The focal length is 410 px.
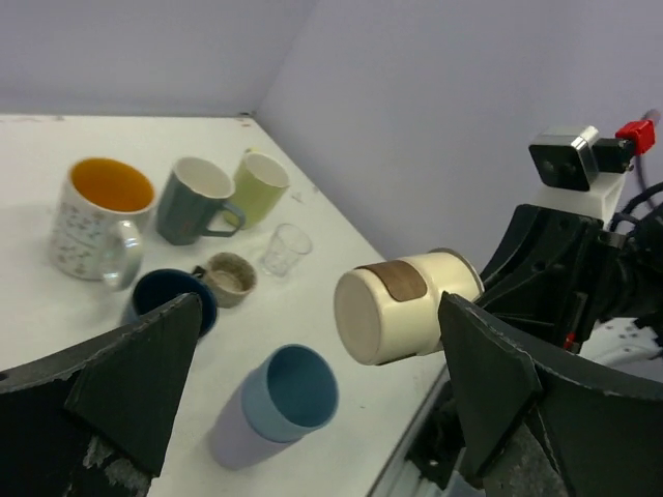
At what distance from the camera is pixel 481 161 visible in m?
0.790

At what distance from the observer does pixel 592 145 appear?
27.0 centimetres

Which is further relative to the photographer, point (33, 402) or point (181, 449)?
point (181, 449)

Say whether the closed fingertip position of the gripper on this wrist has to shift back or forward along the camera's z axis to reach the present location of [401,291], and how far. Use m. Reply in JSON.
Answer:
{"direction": "forward", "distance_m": 0.104}

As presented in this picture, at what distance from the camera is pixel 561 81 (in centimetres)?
69.0

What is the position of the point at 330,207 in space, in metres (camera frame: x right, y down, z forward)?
(-0.016, -0.099, 0.910)

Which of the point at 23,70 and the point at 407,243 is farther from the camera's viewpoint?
the point at 407,243

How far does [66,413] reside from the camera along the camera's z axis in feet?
0.256

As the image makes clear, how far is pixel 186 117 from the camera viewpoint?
80.9 centimetres

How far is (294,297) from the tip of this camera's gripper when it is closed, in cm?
50.5

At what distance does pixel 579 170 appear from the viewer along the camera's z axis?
0.275 metres

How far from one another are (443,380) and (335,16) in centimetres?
77.9

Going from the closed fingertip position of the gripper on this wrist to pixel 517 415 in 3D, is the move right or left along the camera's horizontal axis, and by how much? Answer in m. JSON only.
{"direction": "right", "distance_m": 0.044}

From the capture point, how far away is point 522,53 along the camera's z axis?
0.709 metres

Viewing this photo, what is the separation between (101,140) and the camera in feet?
2.060

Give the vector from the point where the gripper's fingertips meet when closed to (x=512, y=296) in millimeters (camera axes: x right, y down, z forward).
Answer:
(124, 6, 120)

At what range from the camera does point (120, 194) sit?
46.0 cm

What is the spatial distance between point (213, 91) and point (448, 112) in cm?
49.4

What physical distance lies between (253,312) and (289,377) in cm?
19.7

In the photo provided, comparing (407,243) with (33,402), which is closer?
(33,402)

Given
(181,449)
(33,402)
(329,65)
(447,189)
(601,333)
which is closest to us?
(33,402)

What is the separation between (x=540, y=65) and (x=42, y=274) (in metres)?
0.808

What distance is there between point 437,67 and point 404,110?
0.102 meters

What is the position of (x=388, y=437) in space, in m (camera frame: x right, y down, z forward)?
(0.072, 0.263, 0.569)

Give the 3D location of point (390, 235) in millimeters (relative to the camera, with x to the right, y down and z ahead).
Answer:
(119, -37, 925)

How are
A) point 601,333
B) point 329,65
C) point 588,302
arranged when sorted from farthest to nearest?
point 329,65 > point 601,333 > point 588,302

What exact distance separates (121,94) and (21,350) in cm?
50.1
